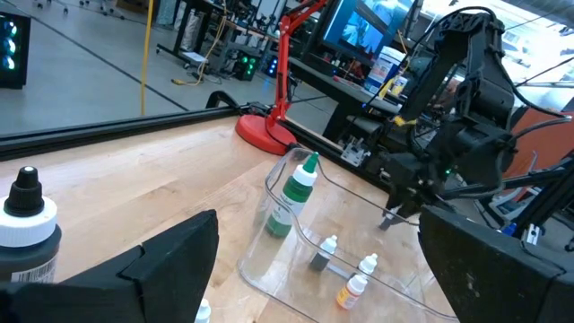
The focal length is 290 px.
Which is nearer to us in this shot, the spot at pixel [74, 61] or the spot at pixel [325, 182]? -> the spot at pixel [325, 182]
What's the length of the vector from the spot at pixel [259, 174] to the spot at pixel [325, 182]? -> 16 cm
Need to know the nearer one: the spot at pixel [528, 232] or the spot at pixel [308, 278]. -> the spot at pixel [308, 278]
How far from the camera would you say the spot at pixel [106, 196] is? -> 31 cm
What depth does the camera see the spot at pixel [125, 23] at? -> 478 cm
